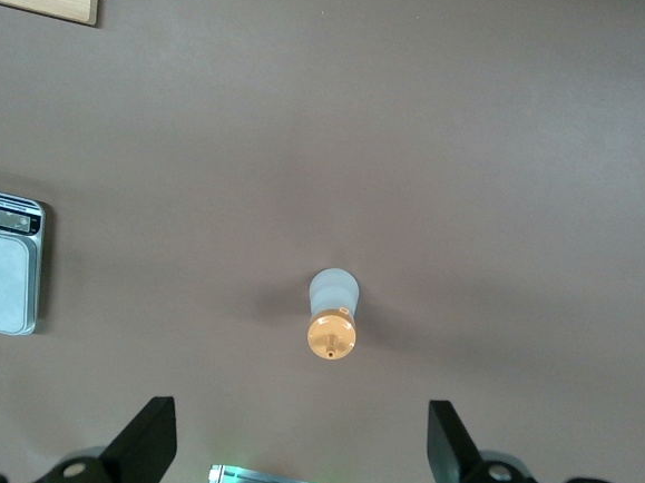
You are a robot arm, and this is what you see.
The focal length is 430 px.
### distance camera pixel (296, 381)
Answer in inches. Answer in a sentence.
The distance between the lens and pixel (296, 381) is 26 inches.

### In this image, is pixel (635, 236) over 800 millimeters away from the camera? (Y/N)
N.

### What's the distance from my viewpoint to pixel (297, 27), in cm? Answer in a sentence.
Pixel (297, 27) is at a depth of 55 centimeters.

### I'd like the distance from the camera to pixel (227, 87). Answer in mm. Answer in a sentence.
The distance between the lens and pixel (227, 87) is 567 millimeters.

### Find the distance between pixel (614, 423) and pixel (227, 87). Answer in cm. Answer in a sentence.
The segment joining pixel (614, 423) and pixel (227, 87) has a length of 76 centimeters.

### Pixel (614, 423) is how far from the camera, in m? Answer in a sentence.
Relative to the camera, pixel (614, 423) sits at a depth of 0.65 meters.

